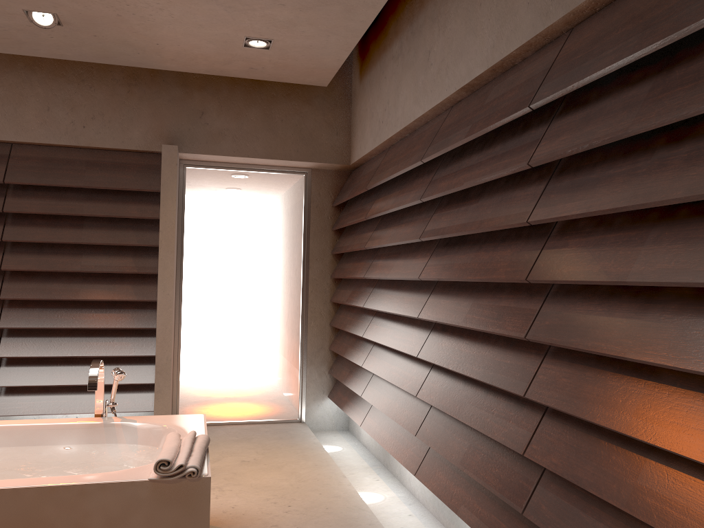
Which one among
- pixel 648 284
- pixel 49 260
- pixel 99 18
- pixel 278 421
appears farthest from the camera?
pixel 278 421

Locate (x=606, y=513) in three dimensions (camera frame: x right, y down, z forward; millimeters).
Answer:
(700, 686, 1679)

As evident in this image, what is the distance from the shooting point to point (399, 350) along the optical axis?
3188 millimetres

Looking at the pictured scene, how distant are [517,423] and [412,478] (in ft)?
5.01

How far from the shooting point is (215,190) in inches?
183

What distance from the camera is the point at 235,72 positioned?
4088 mm

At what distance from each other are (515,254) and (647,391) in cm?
74

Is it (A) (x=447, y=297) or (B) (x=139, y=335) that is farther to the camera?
(B) (x=139, y=335)

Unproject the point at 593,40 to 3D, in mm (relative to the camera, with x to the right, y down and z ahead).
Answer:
(721, -668, 1819)

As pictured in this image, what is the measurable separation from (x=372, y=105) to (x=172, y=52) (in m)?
1.31

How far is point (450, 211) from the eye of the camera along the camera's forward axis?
9.03 feet

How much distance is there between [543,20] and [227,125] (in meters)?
2.81

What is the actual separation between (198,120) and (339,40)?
4.49 feet

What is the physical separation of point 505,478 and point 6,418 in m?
3.49

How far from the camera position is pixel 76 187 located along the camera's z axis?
4.09m

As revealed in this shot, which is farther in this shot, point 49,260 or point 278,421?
point 278,421

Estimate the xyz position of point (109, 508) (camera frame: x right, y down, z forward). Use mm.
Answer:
(-738, 745, 1857)

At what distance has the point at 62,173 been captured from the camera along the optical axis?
410cm

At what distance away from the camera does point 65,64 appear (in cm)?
415

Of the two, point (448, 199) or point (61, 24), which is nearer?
point (448, 199)

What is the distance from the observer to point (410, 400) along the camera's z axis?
3.19m

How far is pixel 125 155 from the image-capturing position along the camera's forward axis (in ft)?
14.1

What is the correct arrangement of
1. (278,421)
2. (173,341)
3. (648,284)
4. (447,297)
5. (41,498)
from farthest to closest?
1. (278,421)
2. (173,341)
3. (447,297)
4. (41,498)
5. (648,284)
